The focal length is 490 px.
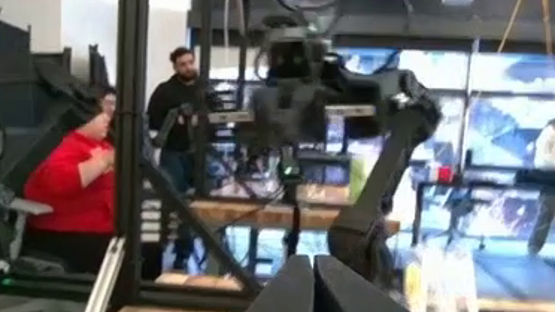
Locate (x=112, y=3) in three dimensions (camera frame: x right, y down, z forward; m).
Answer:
(-1.357, -1.245, 4.093)

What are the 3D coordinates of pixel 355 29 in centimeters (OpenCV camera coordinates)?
(71.0, -114.2, 452.2)

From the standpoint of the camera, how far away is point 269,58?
52.9 centimetres

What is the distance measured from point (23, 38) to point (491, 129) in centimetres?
391.3

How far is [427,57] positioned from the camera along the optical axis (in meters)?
4.48

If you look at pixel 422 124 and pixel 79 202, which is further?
pixel 79 202

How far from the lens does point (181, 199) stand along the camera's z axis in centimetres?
72.8

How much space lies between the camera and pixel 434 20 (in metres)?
4.44

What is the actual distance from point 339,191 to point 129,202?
1320mm

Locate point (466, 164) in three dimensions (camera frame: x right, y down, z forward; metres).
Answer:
(1.727, 0.086, 4.459)

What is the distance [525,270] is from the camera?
402.4cm

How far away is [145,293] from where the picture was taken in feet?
2.47

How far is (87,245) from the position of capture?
215.2 centimetres

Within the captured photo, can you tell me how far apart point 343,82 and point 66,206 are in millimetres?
1887

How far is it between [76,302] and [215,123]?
412 millimetres

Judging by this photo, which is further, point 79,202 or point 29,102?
point 29,102

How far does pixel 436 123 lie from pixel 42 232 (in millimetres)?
1954

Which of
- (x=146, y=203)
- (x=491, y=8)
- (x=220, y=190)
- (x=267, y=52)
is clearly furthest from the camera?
(x=491, y=8)

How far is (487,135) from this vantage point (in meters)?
4.48

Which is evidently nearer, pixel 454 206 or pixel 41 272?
pixel 41 272

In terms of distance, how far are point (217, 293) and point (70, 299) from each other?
0.757ft

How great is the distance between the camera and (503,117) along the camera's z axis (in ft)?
14.63

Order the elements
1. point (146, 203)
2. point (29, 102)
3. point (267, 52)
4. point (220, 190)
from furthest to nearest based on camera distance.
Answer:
1. point (29, 102)
2. point (220, 190)
3. point (146, 203)
4. point (267, 52)
